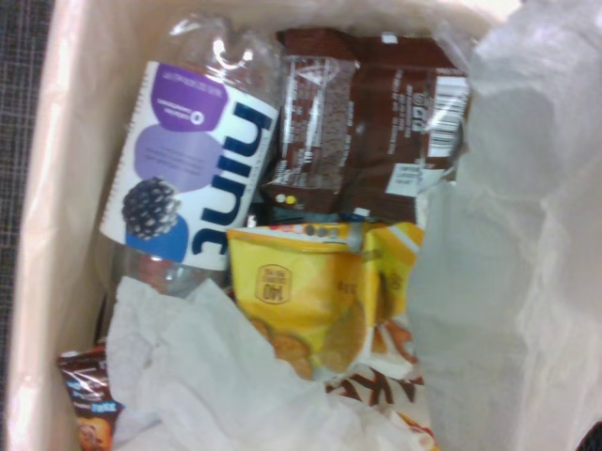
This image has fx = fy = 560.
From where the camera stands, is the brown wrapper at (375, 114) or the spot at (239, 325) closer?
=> spot at (239, 325)
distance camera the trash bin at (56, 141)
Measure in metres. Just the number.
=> 0.248
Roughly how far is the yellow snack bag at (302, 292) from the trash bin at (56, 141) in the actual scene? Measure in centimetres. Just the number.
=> 13.3
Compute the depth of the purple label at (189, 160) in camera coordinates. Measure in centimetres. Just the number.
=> 27.0
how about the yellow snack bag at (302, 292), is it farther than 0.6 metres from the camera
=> No
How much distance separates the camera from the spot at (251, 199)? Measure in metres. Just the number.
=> 0.318
